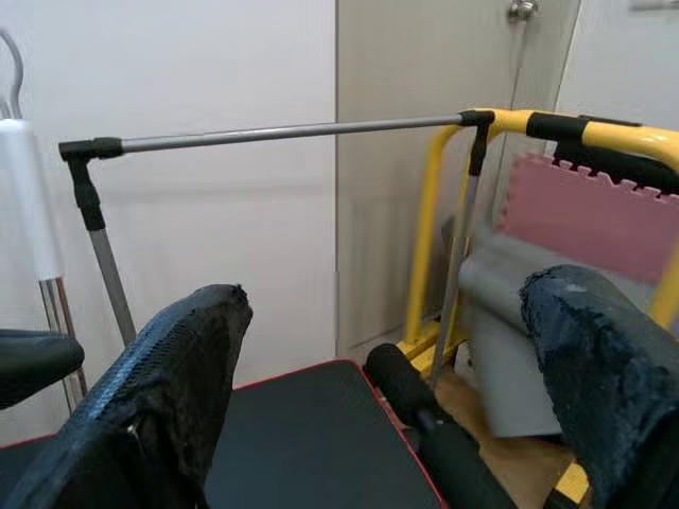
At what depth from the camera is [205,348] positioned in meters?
0.08

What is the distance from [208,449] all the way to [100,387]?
0.02 metres

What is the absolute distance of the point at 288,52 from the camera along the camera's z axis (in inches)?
28.93

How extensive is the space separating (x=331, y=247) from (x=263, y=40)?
43.3 centimetres

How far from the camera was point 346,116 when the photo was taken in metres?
0.85

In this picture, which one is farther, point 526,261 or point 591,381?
point 526,261

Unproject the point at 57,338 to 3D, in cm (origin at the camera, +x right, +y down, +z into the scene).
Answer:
(-10.2, 3.2, 15.6)

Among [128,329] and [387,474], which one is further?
[128,329]

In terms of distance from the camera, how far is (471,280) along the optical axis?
0.98m

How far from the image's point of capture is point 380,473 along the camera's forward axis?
463 millimetres

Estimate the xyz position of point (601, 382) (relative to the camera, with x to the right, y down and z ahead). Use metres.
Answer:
(0.043, 0.022, 0.071)

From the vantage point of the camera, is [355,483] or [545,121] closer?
[355,483]

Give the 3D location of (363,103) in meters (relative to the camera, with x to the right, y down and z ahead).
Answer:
(0.050, -0.296, 0.866)

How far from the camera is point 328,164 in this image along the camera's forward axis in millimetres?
862

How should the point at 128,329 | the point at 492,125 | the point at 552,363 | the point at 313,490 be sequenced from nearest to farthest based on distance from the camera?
1. the point at 552,363
2. the point at 313,490
3. the point at 128,329
4. the point at 492,125

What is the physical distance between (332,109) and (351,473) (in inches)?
24.48

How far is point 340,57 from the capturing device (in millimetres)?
791

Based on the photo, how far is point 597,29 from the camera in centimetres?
101.3

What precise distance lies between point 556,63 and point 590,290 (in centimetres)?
126.9

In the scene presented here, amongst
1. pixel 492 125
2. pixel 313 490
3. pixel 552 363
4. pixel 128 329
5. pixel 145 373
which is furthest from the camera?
pixel 492 125

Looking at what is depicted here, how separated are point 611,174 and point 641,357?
1112 millimetres

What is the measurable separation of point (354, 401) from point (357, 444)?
69mm

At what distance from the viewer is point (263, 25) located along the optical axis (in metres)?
0.69
